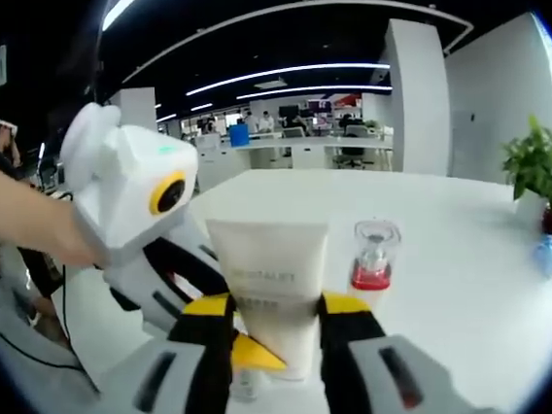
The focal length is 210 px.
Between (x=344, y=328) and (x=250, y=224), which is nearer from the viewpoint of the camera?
(x=344, y=328)

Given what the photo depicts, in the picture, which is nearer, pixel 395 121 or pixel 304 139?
pixel 395 121

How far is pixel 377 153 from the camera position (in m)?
2.93

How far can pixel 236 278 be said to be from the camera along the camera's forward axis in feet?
0.32

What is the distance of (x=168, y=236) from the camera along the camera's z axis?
0.432ft

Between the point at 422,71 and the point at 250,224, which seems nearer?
the point at 250,224

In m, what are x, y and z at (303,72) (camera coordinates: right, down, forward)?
(0.761, -3.715, 4.706)

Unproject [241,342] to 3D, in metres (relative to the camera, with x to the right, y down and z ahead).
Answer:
(-0.022, 0.087, 0.109)

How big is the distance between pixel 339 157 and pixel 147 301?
3.43m

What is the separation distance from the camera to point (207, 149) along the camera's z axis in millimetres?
2979

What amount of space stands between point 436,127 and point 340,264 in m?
2.63

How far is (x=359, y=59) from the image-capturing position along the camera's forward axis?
11.472 ft

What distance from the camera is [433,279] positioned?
0.871 ft

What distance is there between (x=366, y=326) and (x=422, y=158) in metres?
2.79

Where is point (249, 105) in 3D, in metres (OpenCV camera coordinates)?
(-0.779, -2.942, 5.359)

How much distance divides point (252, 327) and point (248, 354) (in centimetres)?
2.0

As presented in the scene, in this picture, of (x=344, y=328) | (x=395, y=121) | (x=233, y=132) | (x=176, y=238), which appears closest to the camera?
(x=344, y=328)

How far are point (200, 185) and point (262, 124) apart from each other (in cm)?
297.4

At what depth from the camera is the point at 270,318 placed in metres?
0.10

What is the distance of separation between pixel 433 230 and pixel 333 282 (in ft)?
1.05

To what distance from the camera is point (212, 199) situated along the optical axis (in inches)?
30.07

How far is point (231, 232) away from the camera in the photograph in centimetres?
8.9

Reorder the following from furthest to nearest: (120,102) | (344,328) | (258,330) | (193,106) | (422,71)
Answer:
(193,106) → (120,102) → (422,71) → (258,330) → (344,328)
